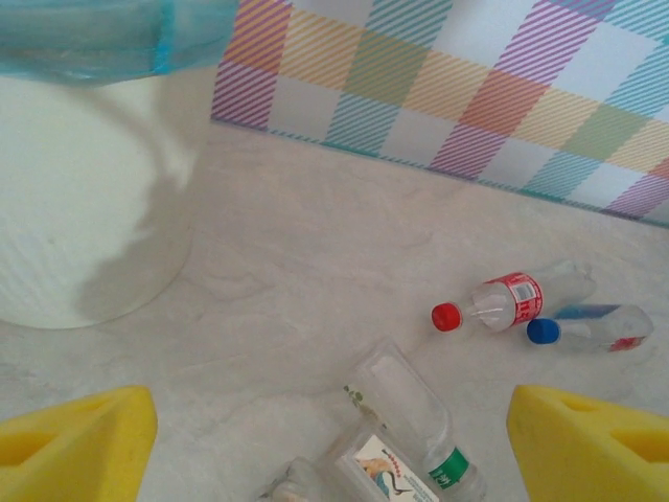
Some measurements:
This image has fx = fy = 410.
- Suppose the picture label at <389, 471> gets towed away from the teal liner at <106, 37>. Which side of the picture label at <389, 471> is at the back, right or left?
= left
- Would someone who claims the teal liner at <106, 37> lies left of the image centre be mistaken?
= no
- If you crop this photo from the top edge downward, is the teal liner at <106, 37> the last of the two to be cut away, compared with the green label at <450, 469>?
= no
